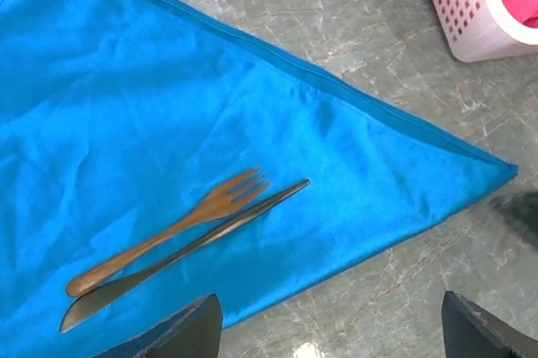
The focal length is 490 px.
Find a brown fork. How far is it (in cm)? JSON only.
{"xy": [238, 191], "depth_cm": 38.4}
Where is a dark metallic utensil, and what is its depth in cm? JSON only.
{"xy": [107, 294], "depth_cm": 33.7}
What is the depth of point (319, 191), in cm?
41.1
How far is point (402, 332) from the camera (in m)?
0.415
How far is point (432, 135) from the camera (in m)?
0.461
